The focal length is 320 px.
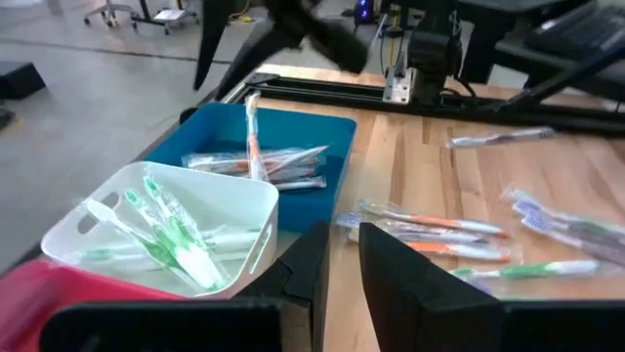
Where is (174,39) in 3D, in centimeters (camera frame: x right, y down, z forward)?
(-158.8, -156.7, 353.4)

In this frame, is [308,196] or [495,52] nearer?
[308,196]

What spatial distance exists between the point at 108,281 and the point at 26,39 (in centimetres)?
473.6

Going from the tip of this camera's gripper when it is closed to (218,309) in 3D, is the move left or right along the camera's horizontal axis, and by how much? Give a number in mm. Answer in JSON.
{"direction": "left", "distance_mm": 21}

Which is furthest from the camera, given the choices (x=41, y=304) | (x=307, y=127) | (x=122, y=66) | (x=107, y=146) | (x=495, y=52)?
(x=122, y=66)

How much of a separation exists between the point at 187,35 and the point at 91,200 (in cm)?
390.5

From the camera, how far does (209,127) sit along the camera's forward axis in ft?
1.73

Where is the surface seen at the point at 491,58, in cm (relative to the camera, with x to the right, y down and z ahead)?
(44.8, -30.7, 79.8)

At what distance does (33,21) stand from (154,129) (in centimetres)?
348.4

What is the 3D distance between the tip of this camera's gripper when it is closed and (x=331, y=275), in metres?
0.26

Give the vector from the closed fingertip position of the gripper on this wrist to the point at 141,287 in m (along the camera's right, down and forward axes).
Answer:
(-0.160, 0.074, 0.160)

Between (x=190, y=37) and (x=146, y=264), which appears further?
(x=190, y=37)

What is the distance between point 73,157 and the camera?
6.298ft

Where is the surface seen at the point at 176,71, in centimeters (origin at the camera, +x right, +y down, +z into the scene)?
(-126.8, -97.5, 286.8)

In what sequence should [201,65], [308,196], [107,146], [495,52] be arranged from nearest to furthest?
[201,65], [308,196], [495,52], [107,146]

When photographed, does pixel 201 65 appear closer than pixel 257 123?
Yes

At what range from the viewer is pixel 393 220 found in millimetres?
405

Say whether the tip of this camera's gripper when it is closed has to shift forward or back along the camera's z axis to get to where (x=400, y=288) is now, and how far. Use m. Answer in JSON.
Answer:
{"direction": "back", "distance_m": 0.042}

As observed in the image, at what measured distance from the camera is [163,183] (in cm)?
37.2

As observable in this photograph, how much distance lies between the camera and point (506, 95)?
661mm

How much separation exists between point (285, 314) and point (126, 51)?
4032 millimetres

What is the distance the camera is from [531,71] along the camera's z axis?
27.73 inches

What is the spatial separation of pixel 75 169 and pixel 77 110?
798mm

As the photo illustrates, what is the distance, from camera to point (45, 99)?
247.6 centimetres

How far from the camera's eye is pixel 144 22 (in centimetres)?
380.2

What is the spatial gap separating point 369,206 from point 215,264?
0.683 ft

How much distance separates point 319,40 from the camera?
248 millimetres
